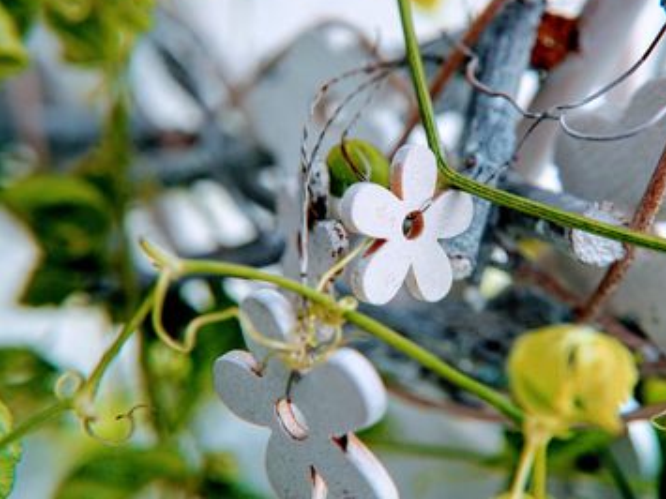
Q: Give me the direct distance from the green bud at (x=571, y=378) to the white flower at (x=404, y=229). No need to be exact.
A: Around 7 centimeters.
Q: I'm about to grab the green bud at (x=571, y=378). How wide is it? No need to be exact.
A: I'd say 2 centimeters.
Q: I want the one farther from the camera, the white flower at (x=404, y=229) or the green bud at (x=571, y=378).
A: The white flower, I'd say.
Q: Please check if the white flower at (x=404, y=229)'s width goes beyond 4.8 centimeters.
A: no
